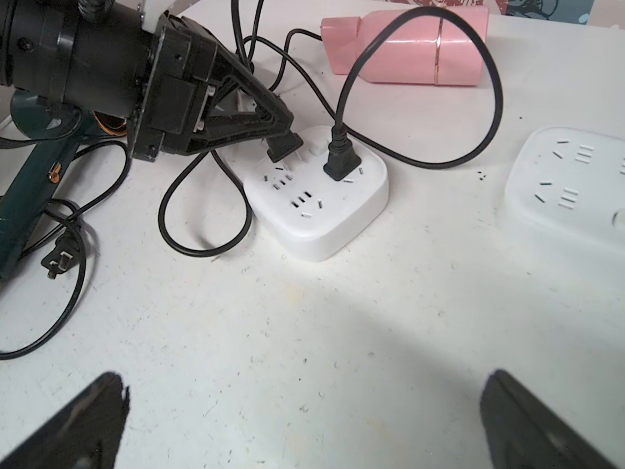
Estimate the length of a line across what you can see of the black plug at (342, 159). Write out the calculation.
Real span: about 3.2 cm
Opposite edges: (338, 180), (348, 137)
Apparent span = sqrt((348 - 338)^2 + (180 - 137)^2) = 44 px
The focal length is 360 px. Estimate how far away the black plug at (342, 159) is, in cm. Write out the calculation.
Distance = focal length * real span / apparent span = 360 * 3.2 / 44 = 26.2 cm
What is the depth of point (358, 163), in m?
0.282
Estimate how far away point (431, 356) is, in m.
0.215
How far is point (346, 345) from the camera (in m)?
0.228
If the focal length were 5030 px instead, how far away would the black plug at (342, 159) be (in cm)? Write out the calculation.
Distance = focal length * real span / apparent span = 5030 * 3.2 / 44 = 365.8 cm
